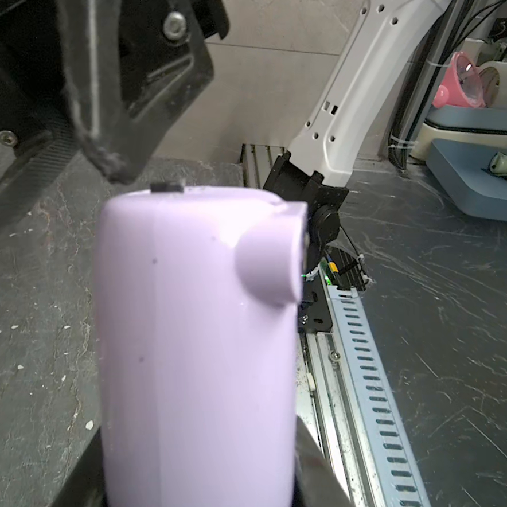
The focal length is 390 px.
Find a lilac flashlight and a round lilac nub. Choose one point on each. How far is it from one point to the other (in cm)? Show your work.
Lilac flashlight: pixel (197, 374), depth ≈ 6.1 cm
Round lilac nub: pixel (271, 266), depth ≈ 5.8 cm
Difference across the image ≈ 2.0 cm
Depth difference = 6.1 - 5.8 = 0.3 cm
Straight-line distance = √(difference across the image² + depth difference²) = √(2.0² + 0.3²) = 2.0 cm
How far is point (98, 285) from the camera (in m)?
0.07
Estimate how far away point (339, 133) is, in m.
0.38
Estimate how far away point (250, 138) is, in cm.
76.6
